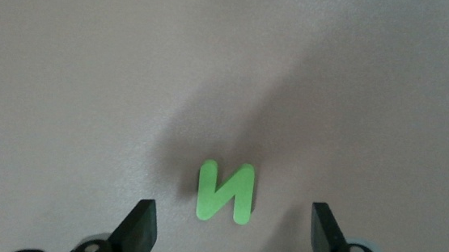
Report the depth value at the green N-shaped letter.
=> around 17.1 cm
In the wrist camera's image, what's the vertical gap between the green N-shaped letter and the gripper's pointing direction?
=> 1.6 cm up
